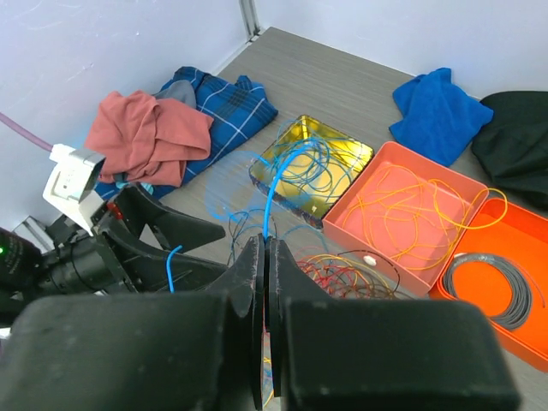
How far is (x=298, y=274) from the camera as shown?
9.7 cm

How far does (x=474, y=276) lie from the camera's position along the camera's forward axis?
1.681ft

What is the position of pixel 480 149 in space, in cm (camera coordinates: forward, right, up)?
(56.7, 35.0, 9.5)

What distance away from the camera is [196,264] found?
1.025ft

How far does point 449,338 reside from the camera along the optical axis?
0.103 feet

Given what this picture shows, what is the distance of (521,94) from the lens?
0.591 m

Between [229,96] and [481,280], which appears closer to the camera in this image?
[481,280]

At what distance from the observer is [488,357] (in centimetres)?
3.1

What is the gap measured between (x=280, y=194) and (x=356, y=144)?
17.1 centimetres

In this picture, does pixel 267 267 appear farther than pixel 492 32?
No

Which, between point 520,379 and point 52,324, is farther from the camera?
point 520,379

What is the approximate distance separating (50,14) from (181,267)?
0.541 m

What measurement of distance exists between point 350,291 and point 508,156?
13.13 inches

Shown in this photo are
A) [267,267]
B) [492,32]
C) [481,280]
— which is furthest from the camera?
[492,32]

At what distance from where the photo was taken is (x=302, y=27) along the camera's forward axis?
2.723 ft

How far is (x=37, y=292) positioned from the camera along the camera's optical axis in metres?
0.302

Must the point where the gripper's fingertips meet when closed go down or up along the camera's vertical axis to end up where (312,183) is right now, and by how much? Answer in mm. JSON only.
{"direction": "up", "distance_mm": 59}

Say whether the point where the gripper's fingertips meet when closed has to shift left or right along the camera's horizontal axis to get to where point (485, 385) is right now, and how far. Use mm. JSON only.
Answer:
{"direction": "right", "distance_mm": 21}

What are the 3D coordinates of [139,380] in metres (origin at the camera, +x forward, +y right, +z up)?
(0.029, -0.012, -0.016)

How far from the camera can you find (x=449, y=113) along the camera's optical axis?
616 mm

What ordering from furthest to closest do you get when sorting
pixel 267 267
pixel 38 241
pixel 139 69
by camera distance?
pixel 139 69, pixel 38 241, pixel 267 267

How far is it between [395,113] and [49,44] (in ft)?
2.158

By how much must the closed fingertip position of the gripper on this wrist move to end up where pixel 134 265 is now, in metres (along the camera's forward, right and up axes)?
(0.146, -0.121, -0.035)

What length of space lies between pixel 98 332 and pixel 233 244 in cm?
57.9

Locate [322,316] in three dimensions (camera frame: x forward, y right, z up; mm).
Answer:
(33, 5, -11)

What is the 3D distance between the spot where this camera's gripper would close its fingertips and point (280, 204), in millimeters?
469

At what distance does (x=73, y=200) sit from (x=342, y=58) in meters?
0.694
